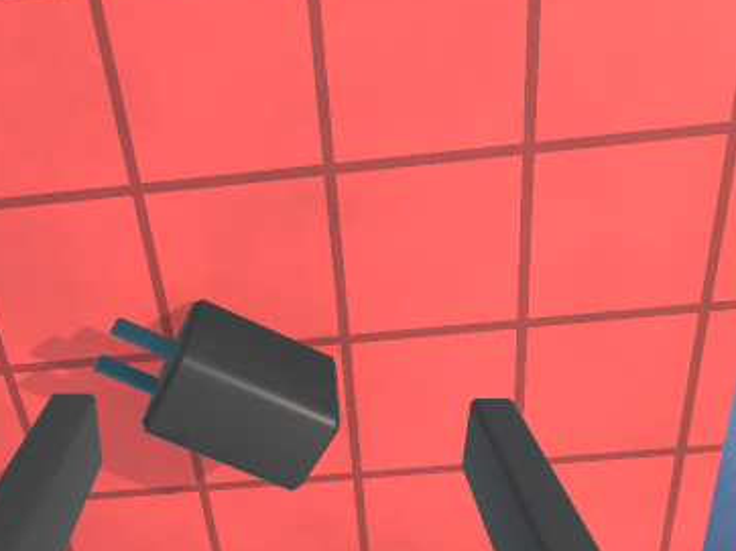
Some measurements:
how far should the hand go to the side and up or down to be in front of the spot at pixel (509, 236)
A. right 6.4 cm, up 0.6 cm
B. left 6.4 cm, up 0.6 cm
A
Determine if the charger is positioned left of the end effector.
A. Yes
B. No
A
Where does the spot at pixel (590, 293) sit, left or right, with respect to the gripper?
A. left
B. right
B
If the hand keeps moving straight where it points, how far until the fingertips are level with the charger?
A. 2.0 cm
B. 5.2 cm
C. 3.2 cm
B
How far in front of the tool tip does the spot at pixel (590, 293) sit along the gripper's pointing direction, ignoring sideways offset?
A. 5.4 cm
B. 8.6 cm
B
